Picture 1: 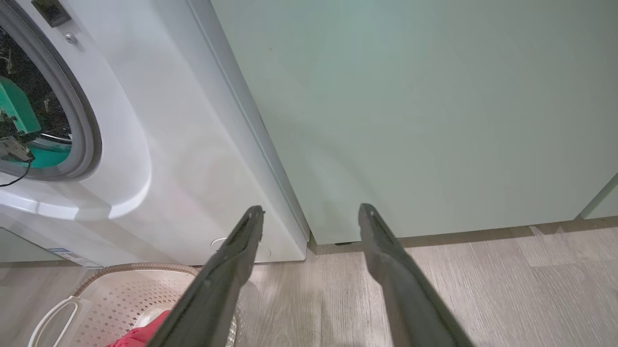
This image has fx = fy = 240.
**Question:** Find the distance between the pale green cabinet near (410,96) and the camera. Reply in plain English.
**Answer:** It's roughly 20.9 cm from the lens.

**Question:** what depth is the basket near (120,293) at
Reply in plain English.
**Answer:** 45.6 cm.

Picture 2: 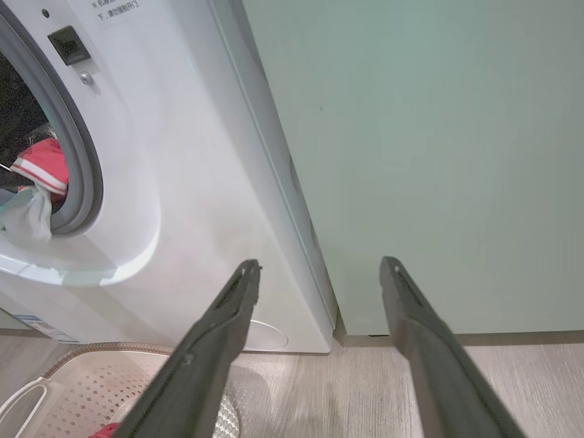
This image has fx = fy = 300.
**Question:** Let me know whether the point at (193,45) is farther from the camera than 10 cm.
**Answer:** yes

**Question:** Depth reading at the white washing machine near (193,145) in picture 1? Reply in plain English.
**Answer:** That's 25.5 cm.

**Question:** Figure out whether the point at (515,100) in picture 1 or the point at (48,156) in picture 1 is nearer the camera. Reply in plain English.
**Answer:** The point at (515,100) in picture 1, I think.

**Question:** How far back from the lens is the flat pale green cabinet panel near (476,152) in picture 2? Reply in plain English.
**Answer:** Estimated at 20.0 cm.

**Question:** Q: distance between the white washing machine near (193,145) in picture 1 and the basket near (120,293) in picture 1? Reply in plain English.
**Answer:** I get 41.9 cm.

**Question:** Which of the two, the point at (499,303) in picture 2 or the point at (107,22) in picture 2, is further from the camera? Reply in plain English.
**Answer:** The point at (499,303) in picture 2 is further away.

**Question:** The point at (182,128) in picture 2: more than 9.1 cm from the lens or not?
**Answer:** yes

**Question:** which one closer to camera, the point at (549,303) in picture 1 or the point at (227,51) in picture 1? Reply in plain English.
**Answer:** That would be the point at (227,51) in picture 1.

